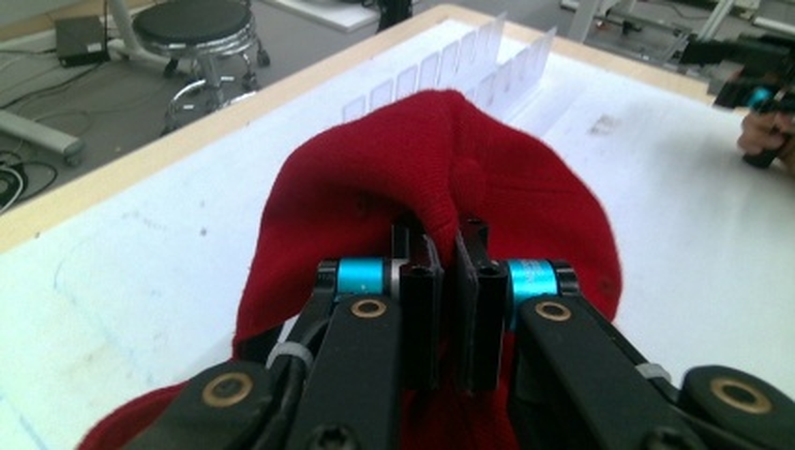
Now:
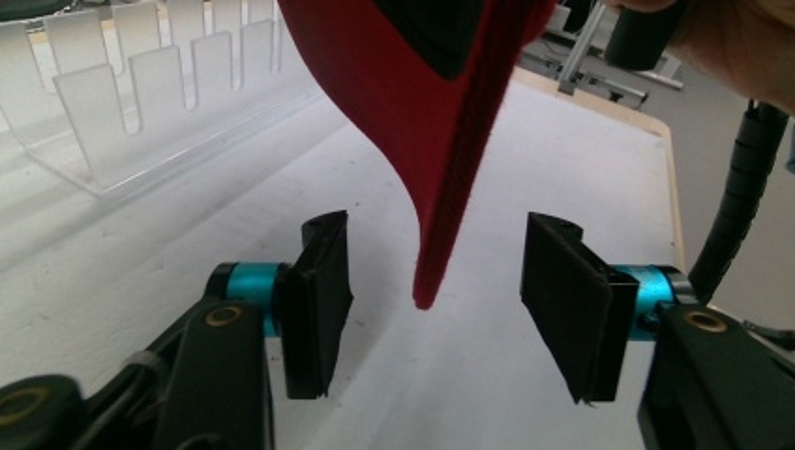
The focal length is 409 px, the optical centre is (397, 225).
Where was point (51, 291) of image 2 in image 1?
hidden
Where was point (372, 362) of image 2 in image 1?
hidden
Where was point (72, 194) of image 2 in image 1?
hidden
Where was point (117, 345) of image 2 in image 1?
hidden
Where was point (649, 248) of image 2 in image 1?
out of view
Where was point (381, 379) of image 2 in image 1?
hidden
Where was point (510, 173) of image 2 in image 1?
[675, 179]
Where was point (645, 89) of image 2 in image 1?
out of view
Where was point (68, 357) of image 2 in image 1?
hidden
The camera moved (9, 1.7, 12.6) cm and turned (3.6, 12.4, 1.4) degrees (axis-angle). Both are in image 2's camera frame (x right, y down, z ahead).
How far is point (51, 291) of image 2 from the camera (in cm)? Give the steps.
Same point in image 1: hidden, so can't triangulate
Depth by eye ~ 17.9 cm
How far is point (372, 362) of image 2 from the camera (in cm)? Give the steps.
Same point in image 1: hidden, so can't triangulate
Depth by eye ~ 18.4 cm
